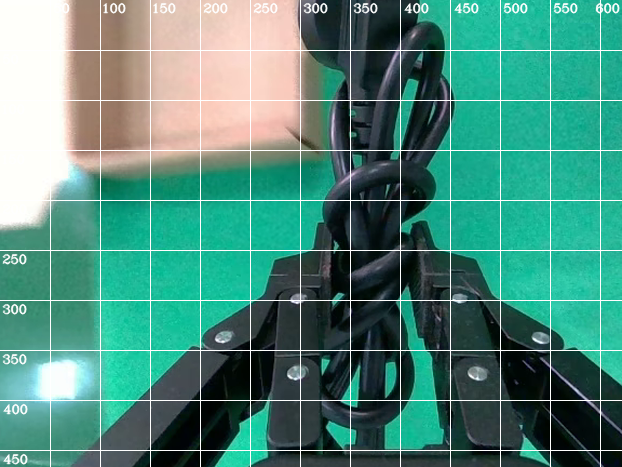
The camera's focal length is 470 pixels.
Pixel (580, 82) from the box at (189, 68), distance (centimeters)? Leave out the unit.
27.8
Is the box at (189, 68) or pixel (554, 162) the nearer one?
pixel (554, 162)
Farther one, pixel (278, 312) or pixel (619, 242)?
pixel (619, 242)
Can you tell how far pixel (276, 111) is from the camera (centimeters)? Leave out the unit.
34.6
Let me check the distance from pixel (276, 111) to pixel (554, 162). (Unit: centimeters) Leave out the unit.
19.2
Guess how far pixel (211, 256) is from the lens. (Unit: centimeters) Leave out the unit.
35.6
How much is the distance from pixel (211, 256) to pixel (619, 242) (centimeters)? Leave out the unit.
27.1
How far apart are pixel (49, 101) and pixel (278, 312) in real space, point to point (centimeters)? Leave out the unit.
39.2
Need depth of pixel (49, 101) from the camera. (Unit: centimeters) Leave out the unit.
41.5
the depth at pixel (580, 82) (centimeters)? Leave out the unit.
26.7
